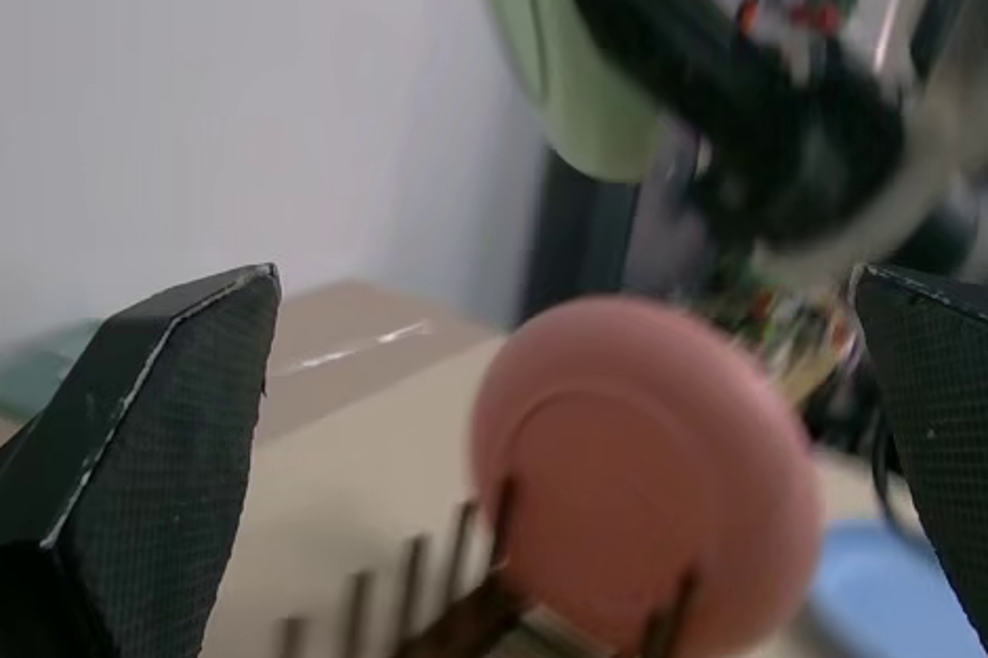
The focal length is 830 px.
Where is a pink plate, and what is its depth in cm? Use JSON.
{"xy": [646, 438], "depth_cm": 38.3}
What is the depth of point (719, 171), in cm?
30.1
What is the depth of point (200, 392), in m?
0.077
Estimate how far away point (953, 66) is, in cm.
26.2
